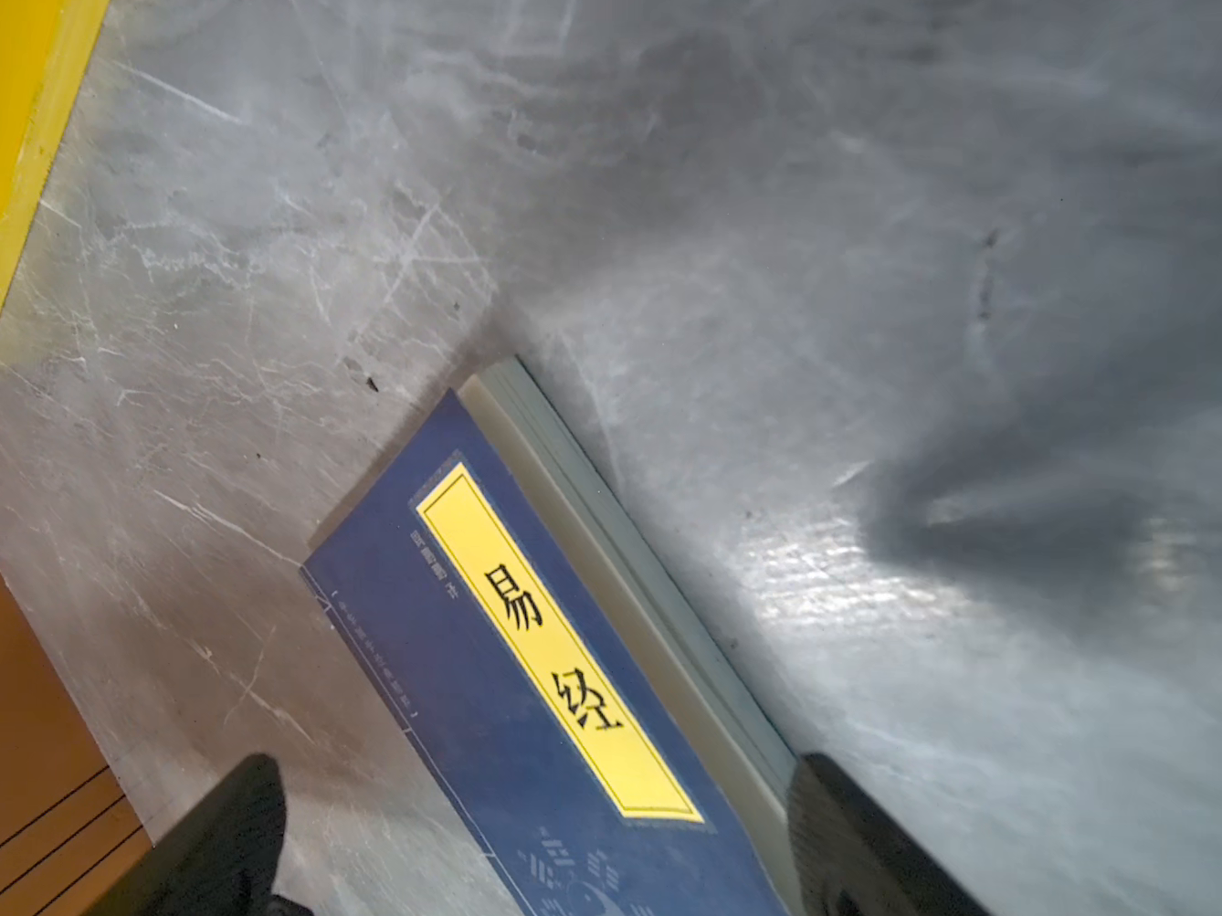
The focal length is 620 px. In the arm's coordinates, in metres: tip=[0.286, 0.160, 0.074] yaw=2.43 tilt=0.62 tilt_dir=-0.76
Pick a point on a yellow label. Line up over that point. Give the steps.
Yellow label: pixel (562, 652)
Going straight down, the gripper lands at: (674, 584)
Offset right in the image ≈ -0.021 m
Offset up in the image ≈ -0.020 m
Image right, in the arm's axes = (cos(yaw), sin(yaw)) = (cos(2.43), sin(2.43)) = (-0.757, 0.653)
Image up, in the arm's axes = (-sin(yaw), cos(yaw)) = (-0.653, -0.757)
Move = offset right * image right + offset up * image up = -0.021 * (-0.757, 0.653) + (-0.020) * (-0.653, -0.757) = (0.029, 0.001) m
Goal = tip + move = (0.286, 0.160) + (0.029, 0.001) = (0.315, 0.161) m
Length of the move = sqrt(0.029^2 + 0.001^2) = 0.029 m
Already lined up (within 0.02 m)? 0.029 >= 0.02, so no
